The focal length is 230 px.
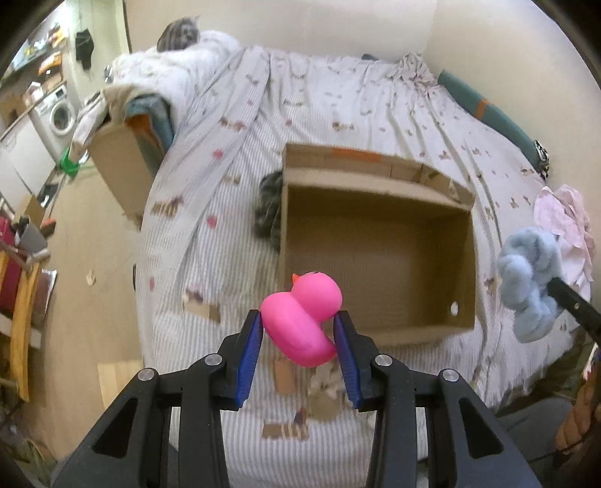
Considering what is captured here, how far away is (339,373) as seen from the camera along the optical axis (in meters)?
0.27

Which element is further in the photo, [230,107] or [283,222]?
[230,107]

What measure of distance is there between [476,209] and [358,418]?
0.57 metres

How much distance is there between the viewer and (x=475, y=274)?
0.876 feet

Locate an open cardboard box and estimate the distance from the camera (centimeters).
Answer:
[379,248], 36.4 centimeters

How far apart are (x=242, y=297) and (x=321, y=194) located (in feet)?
0.63

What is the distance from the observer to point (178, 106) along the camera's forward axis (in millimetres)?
401

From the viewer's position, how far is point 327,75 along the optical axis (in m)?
0.82

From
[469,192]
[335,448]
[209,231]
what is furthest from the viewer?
[209,231]

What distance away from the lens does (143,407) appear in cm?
4.8

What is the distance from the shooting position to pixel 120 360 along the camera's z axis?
0.67m

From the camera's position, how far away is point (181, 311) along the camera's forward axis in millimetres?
315

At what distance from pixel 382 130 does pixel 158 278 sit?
72.9 centimetres

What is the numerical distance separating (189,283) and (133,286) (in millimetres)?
703

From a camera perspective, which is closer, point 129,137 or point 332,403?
point 332,403

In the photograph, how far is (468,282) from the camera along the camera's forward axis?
0.28 metres

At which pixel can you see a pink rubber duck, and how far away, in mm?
(304, 317), 111 mm

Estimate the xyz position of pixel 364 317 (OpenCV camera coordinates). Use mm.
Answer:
(103, 96, 338)

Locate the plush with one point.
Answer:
[532,285]

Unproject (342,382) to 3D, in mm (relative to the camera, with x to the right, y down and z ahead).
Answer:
(58, 169, 271)
